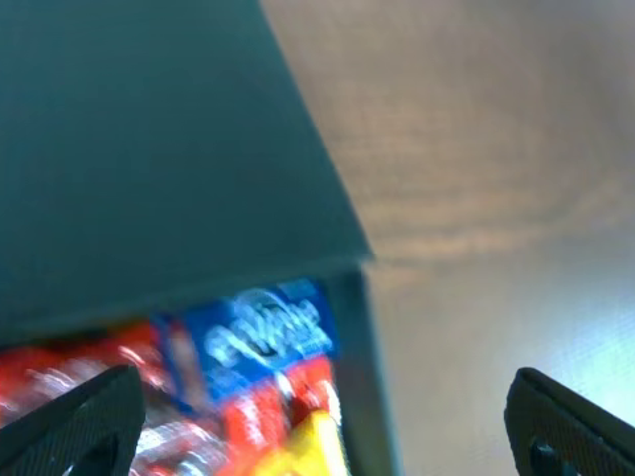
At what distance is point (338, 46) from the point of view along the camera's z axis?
26.9 cm

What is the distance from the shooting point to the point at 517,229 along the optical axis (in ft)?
1.038

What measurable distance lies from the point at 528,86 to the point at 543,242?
123mm

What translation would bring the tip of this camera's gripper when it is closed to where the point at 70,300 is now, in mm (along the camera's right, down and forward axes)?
(-76, -15, 36)

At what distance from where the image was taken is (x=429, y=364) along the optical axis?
0.276 meters

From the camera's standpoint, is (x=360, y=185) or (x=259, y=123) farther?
(x=360, y=185)

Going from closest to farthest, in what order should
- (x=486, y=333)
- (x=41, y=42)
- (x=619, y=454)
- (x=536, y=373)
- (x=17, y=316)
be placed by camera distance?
(x=619, y=454), (x=536, y=373), (x=17, y=316), (x=41, y=42), (x=486, y=333)

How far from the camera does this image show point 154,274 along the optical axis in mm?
143

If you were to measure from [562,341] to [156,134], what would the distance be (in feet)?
1.052

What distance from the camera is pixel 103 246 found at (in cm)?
14.3

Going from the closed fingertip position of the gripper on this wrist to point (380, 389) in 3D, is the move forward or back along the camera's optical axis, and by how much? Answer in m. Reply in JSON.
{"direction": "forward", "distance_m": 0.073}

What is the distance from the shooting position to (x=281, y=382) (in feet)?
0.618

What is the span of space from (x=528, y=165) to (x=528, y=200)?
0.088ft

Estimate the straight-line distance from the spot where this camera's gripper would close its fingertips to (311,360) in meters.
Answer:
0.100

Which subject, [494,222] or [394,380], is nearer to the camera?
[394,380]

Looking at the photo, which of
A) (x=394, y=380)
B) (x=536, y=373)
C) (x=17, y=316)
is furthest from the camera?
(x=394, y=380)

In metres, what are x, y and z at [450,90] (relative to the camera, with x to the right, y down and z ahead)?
(0.094, -0.104, 0.301)

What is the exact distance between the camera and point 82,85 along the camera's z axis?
17.7cm

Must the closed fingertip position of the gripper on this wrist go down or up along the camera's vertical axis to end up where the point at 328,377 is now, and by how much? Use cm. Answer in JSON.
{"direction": "down", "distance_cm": 3.2}

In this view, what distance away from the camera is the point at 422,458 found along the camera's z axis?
0.269 meters

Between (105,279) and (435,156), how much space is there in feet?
0.739

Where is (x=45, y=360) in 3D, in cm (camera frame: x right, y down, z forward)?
(-9.3, 4.2, 14.7)

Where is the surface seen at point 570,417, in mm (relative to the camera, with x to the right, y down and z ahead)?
(43, 30, 71)

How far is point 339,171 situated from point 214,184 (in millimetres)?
110

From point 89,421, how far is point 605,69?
1.501ft

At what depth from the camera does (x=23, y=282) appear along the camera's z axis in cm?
13.0

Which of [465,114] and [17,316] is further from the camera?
[465,114]
